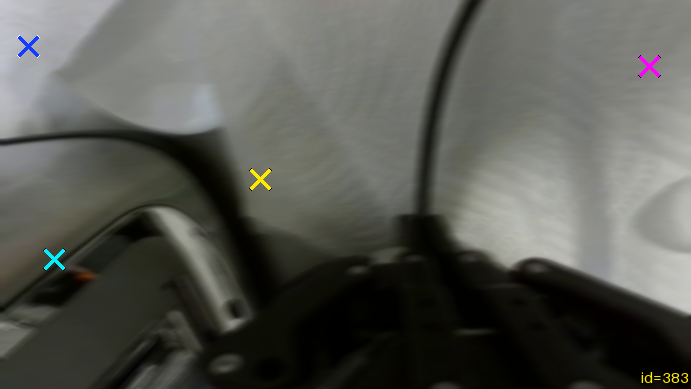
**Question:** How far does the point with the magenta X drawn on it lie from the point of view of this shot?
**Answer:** Around 11.6 centimeters

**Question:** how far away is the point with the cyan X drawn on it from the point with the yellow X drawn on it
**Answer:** Around 8.8 centimeters

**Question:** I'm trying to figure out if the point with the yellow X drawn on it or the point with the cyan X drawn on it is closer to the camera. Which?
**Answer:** The point with the cyan X drawn on it

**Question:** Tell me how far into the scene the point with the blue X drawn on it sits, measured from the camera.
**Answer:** Around 18.9 centimeters

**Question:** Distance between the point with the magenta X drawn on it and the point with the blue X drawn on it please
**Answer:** Around 25.4 centimeters

